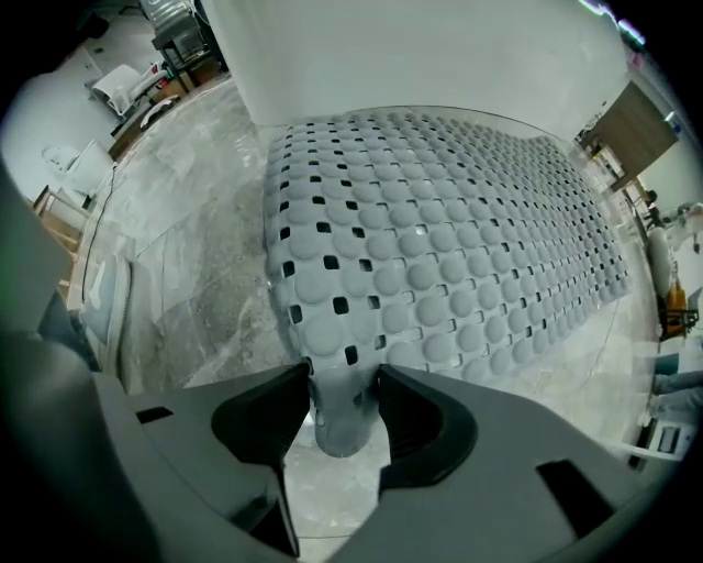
The bath mat at (441, 242) has a depth from the camera of 12 cm.
The depth of point (477, 208) is 13 cm.
The photo places point (208, 376) at a depth of 11 cm.
